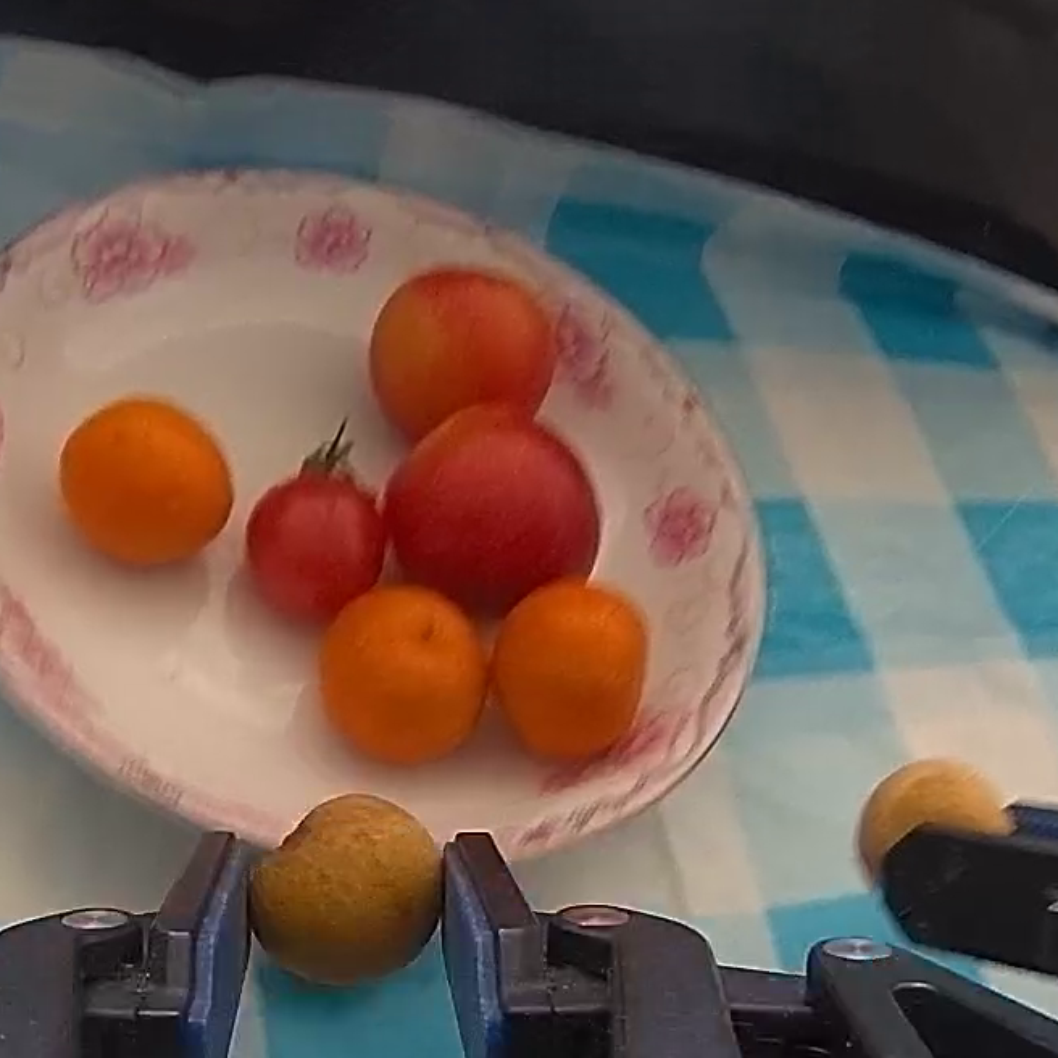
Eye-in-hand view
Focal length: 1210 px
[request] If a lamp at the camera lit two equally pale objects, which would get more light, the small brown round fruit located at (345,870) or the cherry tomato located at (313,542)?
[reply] The small brown round fruit
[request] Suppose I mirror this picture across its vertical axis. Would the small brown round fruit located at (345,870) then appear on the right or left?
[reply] Right
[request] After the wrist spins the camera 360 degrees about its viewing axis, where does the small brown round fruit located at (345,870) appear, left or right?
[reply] Left
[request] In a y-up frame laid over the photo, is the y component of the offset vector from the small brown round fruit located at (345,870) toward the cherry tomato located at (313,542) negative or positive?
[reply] Positive
